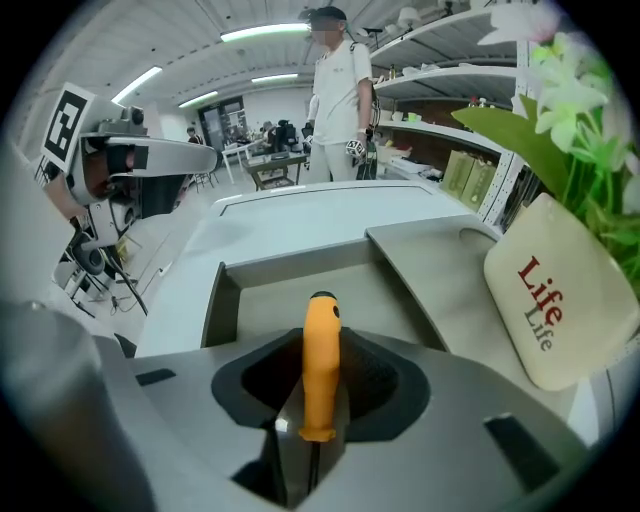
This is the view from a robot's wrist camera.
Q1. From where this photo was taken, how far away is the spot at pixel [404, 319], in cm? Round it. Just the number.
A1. 11

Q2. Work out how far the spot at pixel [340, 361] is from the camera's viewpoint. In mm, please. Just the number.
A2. 91

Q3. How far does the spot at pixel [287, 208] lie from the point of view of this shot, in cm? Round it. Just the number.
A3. 27

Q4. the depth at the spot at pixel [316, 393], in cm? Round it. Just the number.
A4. 8

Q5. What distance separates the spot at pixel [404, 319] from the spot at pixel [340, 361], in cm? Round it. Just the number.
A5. 6

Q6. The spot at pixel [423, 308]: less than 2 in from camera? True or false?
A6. False.

